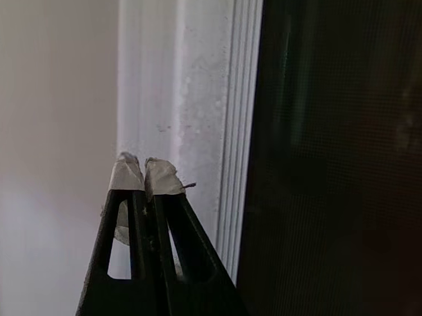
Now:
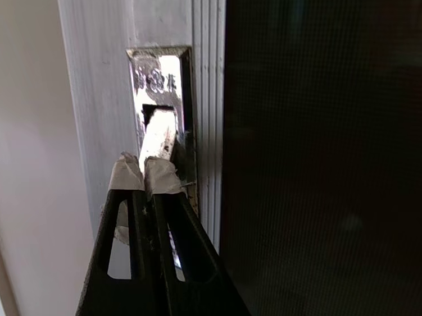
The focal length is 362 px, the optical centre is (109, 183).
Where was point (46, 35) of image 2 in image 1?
[78, 156]
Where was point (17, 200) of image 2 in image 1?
[23, 288]
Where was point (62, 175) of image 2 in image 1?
[71, 275]
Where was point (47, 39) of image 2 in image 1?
[78, 158]
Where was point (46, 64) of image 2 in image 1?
[73, 178]
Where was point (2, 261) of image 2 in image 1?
out of view
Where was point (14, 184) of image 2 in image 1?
[24, 274]
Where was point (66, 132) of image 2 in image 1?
[82, 238]
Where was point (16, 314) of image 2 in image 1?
out of view
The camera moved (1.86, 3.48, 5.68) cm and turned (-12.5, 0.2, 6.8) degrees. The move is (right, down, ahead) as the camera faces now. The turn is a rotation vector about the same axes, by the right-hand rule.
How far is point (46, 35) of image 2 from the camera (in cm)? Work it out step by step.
Same point in image 1: (78, 156)
Lens distortion: small
Without the rotation = (78, 156) rotated by (12.5, -0.2, -6.8) degrees = (68, 78)
Parallax in y = 78 - 35 = 43 px
Pixels from centre = 78 - 183 = -105 px
Depth = (focal length · move down - pixels from centre · move ahead) / parallax = (362 · 3.48 - (-105) · 5.68) / 43 = (1259.76 - (-596.4)) / 43 = 1856.16 / 43 = 43.2 cm
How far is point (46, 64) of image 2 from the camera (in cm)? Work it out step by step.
Same point in image 1: (73, 178)
Lens distortion: small
Without the rotation = (73, 178) rotated by (12.5, -0.2, -6.8) degrees = (66, 102)
Parallax in y = 102 - 64 = 38 px
Pixels from centre = 102 - 183 = -81 px
Depth = (focal length · move down - pixels from centre · move ahead) / parallax = (362 · 3.48 - (-81) · 5.68) / 38 = (1259.76 - (-460.08)) / 38 = 1719.84 / 38 = 45.3 cm
